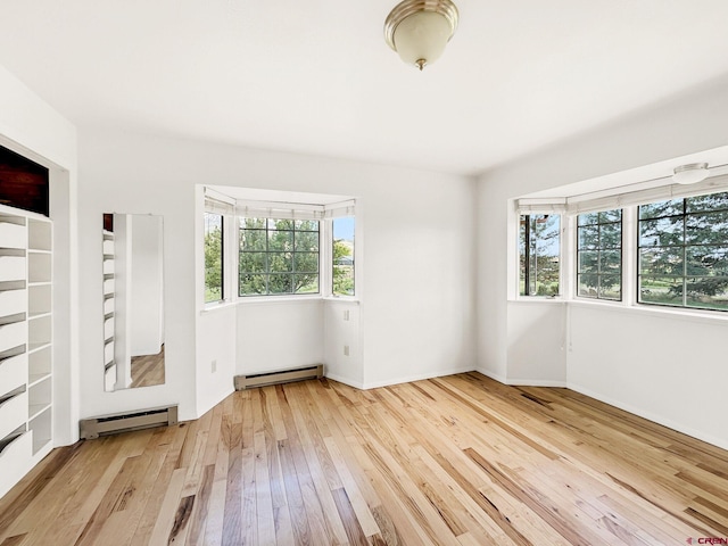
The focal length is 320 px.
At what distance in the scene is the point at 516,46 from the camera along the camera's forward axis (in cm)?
156

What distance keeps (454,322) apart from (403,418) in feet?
4.84

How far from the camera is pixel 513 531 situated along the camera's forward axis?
1.61 metres

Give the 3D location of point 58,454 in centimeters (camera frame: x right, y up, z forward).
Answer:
(-220, -130, 227)

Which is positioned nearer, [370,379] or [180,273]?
[180,273]

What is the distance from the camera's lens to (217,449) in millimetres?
2334

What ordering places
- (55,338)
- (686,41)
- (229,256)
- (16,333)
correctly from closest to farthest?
1. (686,41)
2. (16,333)
3. (55,338)
4. (229,256)

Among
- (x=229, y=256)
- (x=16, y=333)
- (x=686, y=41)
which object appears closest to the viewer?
(x=686, y=41)

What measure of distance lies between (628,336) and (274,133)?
3648mm

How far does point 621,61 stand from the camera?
1.69 metres

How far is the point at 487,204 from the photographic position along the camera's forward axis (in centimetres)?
381

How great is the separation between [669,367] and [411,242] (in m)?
2.51

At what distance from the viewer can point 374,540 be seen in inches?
61.2

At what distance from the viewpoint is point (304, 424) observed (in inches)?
106

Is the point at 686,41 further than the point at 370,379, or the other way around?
the point at 370,379

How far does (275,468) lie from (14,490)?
153 centimetres

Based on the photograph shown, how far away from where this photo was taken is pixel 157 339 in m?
2.68

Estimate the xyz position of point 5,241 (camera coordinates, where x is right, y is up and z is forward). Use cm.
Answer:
(-212, 18, 186)

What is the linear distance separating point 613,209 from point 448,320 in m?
2.00

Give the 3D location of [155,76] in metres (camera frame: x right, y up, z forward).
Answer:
(-1.20, 1.13, 1.82)

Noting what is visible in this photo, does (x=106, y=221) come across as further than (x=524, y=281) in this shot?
No

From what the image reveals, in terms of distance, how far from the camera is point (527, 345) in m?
3.54

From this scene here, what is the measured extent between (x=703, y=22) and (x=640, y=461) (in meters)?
2.57
